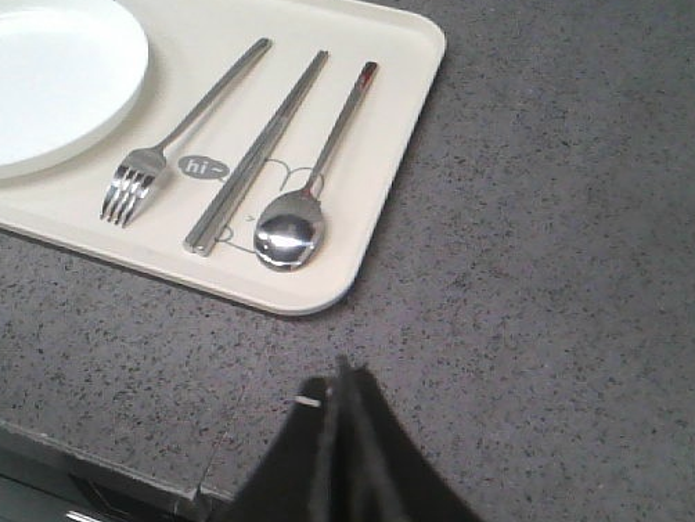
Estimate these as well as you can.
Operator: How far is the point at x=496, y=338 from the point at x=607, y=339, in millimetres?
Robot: roughly 56mm
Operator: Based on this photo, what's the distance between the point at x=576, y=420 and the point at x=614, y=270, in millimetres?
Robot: Roughly 94mm.
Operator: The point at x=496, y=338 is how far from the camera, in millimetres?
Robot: I'd say 348mm.
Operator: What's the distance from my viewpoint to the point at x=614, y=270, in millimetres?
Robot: Roughly 376mm.
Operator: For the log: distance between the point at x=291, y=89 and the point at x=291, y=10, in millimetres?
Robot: That's roughly 88mm.
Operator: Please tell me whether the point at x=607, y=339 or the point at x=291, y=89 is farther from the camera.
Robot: I think the point at x=291, y=89.
